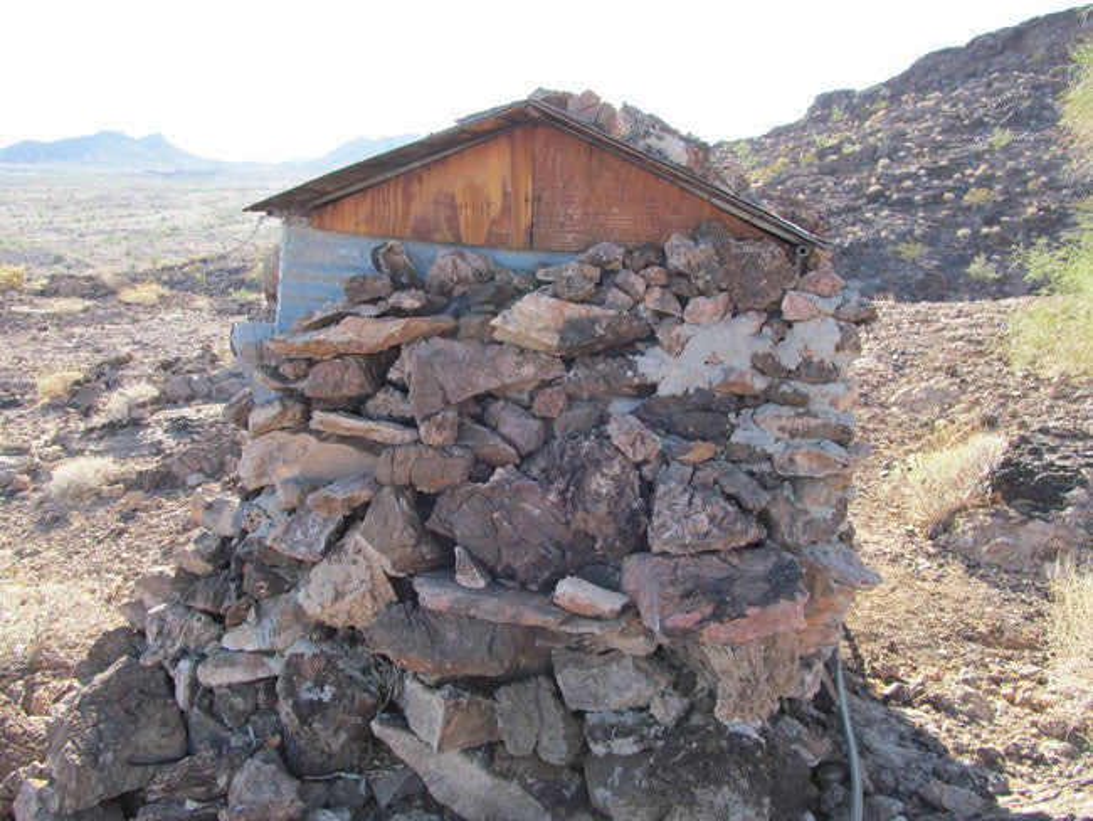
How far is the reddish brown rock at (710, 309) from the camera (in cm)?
363.3
